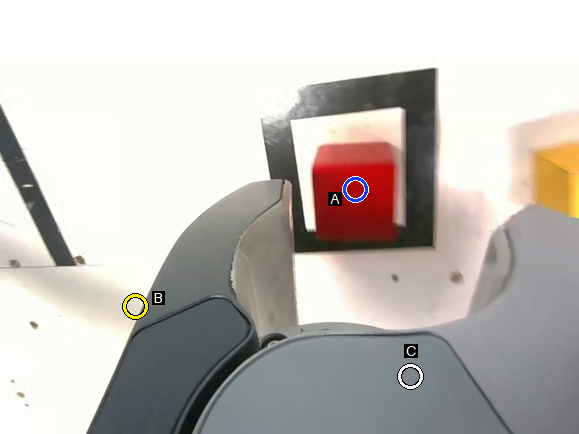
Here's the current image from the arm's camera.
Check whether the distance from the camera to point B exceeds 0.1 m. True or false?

True.

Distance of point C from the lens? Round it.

0.05 m.

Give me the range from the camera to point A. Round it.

0.17 m.

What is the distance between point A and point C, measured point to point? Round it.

0.13 m.

